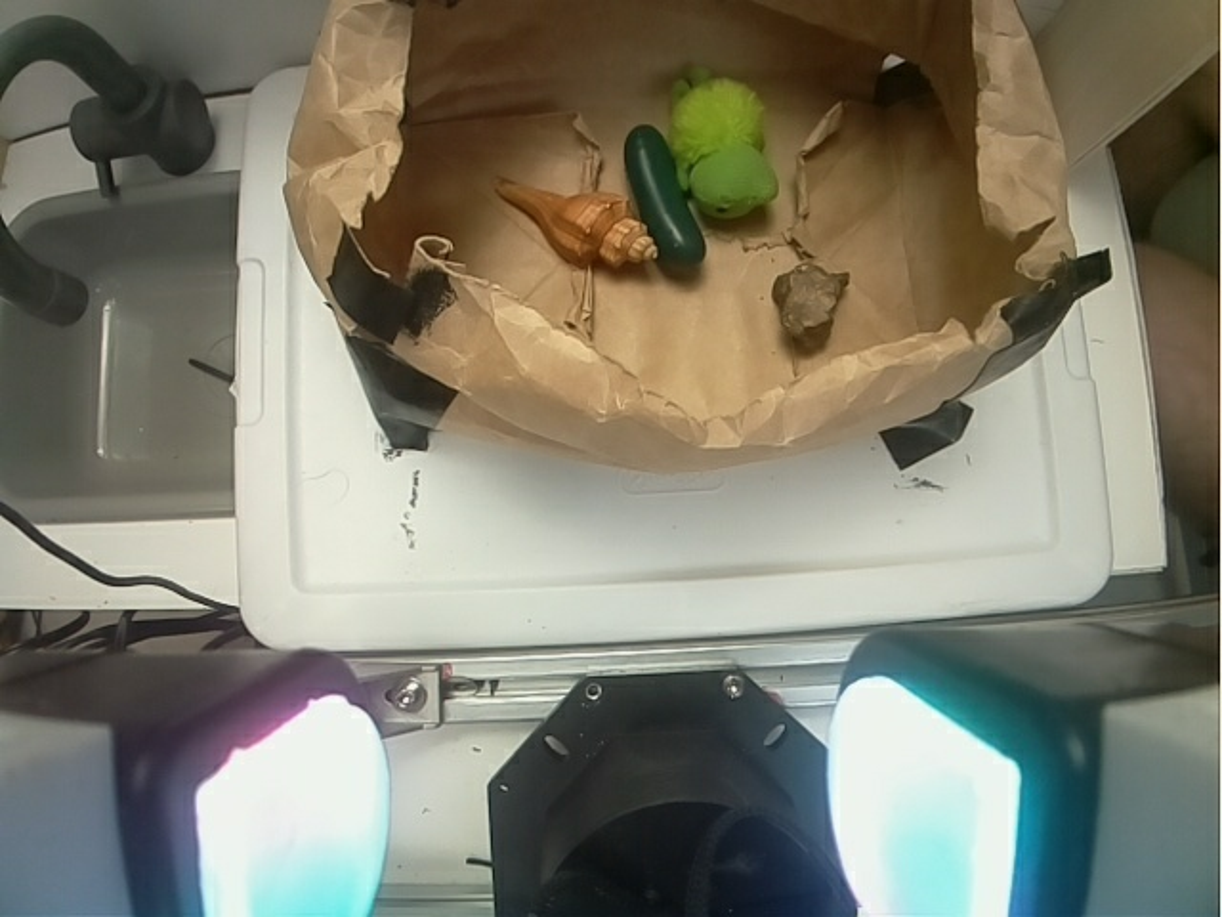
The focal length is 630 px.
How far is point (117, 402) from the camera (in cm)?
37.7
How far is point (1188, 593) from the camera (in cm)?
27.9
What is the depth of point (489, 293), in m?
0.17
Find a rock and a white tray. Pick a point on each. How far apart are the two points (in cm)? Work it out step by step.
Rock: pixel (814, 300), depth ≈ 27.0 cm
White tray: pixel (669, 554), depth ≈ 28.5 cm
Offset across the image ≈ 12.7 cm
Depth offset = 28.5 − 27.0 = 1.5 cm
Total distance = √(offset across the image² + depth offset²) = √(12.7² + 1.5²) = 12.8 cm
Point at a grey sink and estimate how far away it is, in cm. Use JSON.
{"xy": [117, 342], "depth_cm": 38.0}
